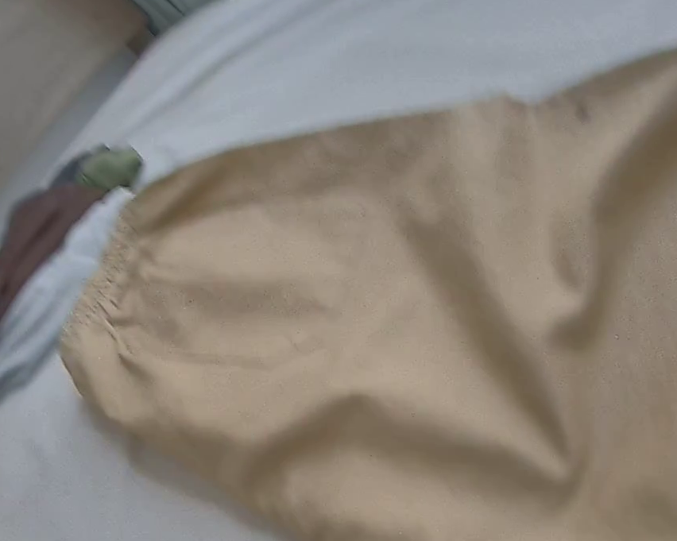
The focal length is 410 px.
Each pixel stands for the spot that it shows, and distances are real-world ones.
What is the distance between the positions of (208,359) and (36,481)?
20.7cm

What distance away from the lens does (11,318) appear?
37.4cm

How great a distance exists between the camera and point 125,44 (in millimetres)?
1144

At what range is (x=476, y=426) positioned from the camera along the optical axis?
0.489 ft

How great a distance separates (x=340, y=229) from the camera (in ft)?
0.797

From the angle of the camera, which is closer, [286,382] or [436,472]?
[436,472]

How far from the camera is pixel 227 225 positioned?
27.6cm

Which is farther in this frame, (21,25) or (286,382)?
(21,25)

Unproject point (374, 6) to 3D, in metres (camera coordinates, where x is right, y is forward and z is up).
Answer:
(0.053, 0.468, 0.307)

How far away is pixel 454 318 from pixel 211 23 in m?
0.993

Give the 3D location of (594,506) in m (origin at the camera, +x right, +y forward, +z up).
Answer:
(0.091, 0.118, -0.072)

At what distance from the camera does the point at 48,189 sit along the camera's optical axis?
507 millimetres

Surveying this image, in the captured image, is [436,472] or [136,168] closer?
[436,472]

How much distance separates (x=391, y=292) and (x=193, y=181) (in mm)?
177

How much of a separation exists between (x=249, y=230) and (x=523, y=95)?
19.4cm

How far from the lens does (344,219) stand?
0.246 metres

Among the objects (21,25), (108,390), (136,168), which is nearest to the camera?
(108,390)

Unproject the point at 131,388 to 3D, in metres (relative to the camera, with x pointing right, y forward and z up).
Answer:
(-0.118, 0.209, -0.064)

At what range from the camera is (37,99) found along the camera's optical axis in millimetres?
885

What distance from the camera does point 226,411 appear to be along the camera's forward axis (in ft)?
0.537

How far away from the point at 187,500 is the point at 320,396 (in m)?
0.098

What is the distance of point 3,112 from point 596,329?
1187 mm

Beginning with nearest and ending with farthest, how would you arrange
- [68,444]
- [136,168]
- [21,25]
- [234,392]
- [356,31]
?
[234,392]
[68,444]
[356,31]
[136,168]
[21,25]
